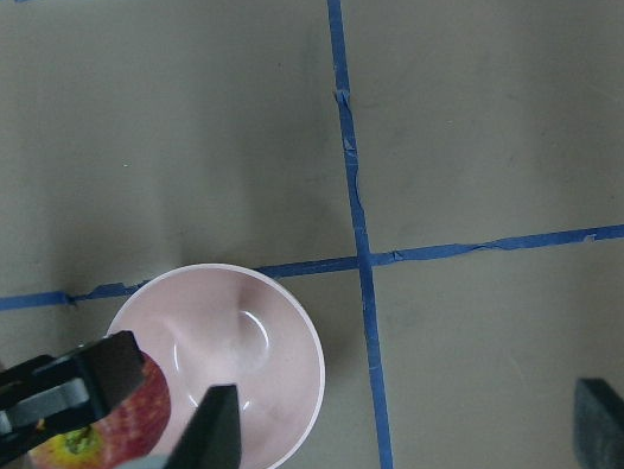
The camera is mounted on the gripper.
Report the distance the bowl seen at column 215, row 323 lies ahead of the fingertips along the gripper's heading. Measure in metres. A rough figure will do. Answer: 0.27
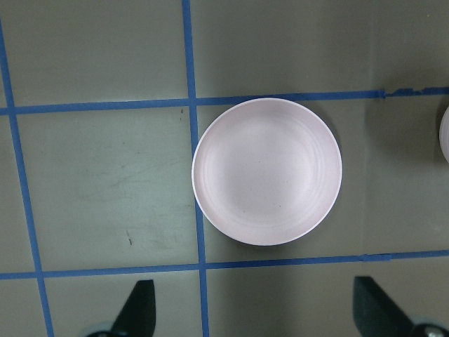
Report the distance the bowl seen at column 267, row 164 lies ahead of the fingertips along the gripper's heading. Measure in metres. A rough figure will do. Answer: 0.30
